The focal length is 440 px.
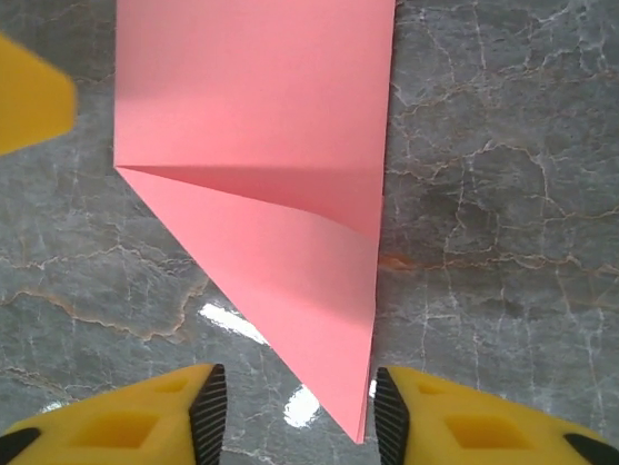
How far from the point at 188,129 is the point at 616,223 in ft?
0.510

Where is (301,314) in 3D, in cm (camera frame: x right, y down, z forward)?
(-0.3, 3.1, 16.7)

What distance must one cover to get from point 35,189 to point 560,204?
226 mm

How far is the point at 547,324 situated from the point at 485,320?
1.9cm

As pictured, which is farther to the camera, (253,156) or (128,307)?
(128,307)

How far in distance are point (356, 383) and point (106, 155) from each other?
0.145 metres

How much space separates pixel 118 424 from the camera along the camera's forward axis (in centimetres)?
7.1

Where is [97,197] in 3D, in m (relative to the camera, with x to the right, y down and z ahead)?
(-0.098, -0.016, 0.196)

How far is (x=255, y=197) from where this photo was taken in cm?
17.0

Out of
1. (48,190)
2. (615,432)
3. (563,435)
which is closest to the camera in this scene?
(563,435)

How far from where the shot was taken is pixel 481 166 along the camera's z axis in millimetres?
145

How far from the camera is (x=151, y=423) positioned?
0.070 metres

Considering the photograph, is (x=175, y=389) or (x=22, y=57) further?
(x=22, y=57)

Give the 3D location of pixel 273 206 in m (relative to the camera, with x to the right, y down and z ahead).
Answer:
(-0.014, -0.010, 0.168)

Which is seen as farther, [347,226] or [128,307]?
[128,307]

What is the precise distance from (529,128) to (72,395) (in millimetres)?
228

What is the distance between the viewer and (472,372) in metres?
0.151

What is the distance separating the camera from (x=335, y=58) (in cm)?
15.6

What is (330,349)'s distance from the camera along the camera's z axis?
16.1 centimetres

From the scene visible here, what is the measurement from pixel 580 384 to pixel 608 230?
0.050 metres

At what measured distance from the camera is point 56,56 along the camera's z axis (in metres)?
0.198

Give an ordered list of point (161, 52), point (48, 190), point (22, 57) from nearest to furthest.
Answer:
point (22, 57) → point (161, 52) → point (48, 190)

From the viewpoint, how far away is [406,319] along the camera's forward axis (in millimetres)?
157
